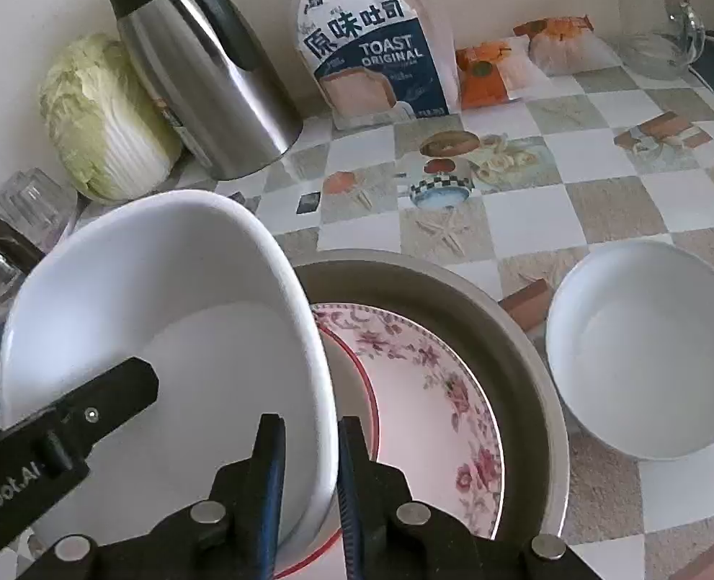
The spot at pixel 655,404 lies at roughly 193 millimetres from the camera.
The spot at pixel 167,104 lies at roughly 389 millimetres from the camera.
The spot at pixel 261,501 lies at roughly 79 millimetres from the camera.
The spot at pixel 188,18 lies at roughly 328 millimetres from the camera.
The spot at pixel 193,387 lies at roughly 153 millimetres from the camera.
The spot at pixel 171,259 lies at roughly 134 millimetres from the camera.
